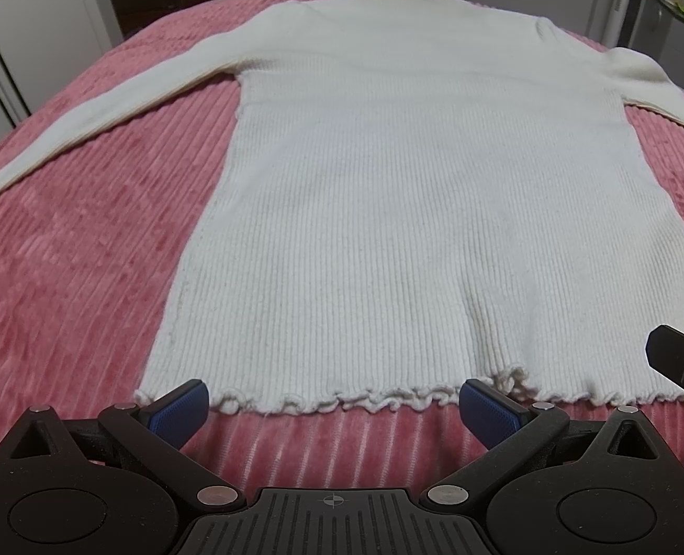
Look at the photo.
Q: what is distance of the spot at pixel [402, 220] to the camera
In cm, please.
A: approximately 22.5 centimeters
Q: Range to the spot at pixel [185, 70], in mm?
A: approximately 325 millimeters
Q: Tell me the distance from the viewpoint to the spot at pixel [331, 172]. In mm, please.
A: approximately 248 millimeters
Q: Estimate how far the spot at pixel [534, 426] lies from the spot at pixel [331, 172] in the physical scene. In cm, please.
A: approximately 20.2 centimeters
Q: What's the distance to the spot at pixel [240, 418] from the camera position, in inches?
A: approximately 6.5 inches
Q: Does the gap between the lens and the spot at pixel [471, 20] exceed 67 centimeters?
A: no
